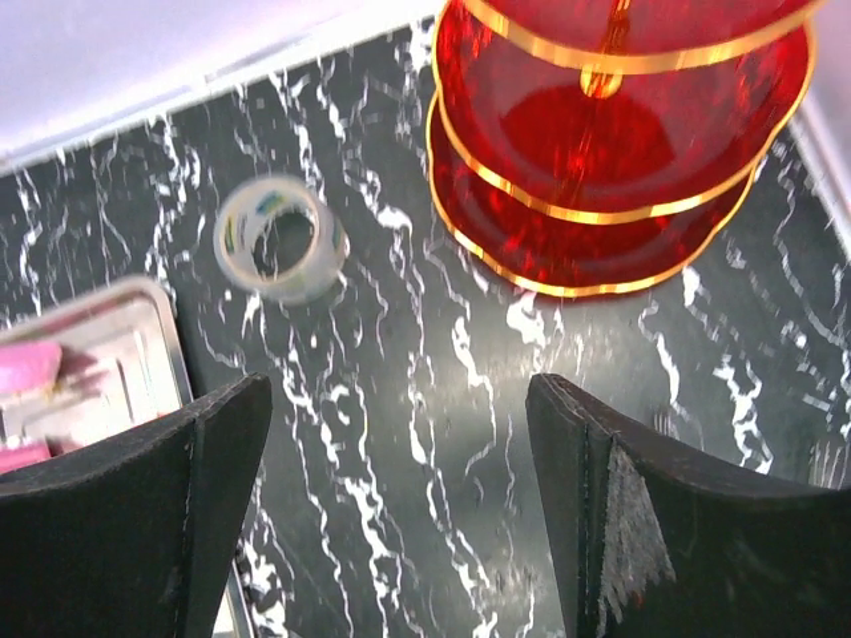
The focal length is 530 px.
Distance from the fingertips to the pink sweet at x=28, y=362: 0.428m.
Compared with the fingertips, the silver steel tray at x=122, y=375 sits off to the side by 0.257m left.
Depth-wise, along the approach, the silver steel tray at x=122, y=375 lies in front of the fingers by 0.179m.
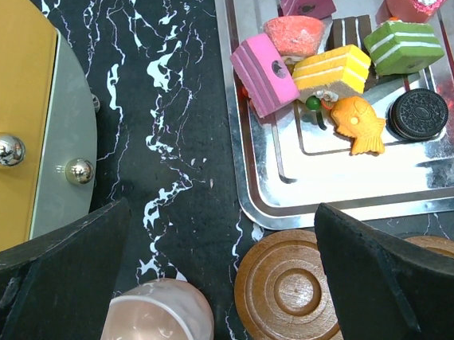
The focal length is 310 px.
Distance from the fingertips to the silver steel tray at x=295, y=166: 0.164m.
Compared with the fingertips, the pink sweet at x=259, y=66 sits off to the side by 0.030m right.
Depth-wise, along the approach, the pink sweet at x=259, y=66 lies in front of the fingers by 0.160m.
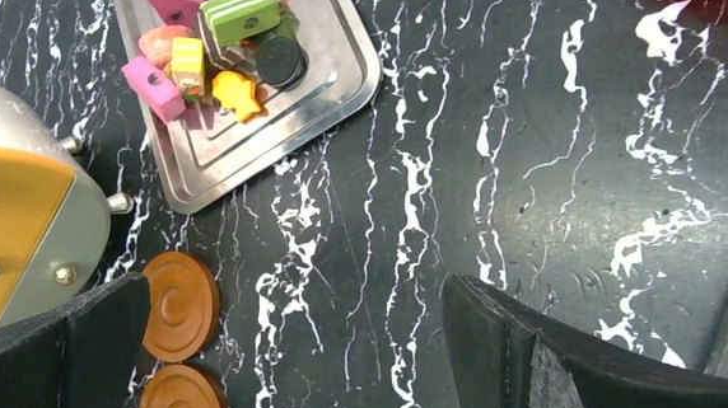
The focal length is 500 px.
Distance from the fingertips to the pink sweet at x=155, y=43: 0.431m.
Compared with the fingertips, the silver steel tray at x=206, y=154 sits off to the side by 0.104m left.
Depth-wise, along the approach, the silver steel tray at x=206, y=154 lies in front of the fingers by 0.303m.
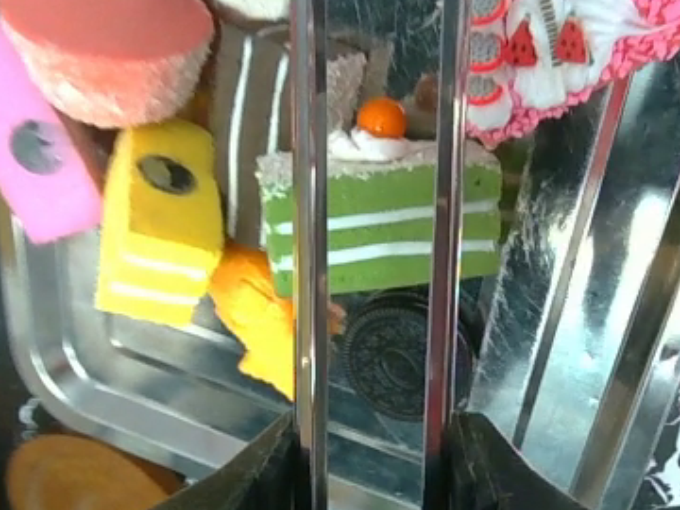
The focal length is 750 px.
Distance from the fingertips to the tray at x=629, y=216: 0.110m.
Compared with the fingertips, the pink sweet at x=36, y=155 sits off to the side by 0.109m left.
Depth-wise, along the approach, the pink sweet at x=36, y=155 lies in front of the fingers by 0.111m.
